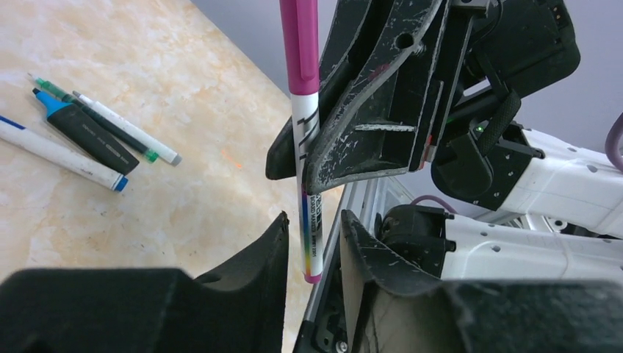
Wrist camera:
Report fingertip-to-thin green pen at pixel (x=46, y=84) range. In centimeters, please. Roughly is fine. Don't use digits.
twenty-nine centimetres
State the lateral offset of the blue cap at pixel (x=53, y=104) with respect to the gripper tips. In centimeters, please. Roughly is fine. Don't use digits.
twenty-three centimetres to the left
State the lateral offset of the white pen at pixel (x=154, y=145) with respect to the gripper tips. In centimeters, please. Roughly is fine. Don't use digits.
sixteen centimetres to the left
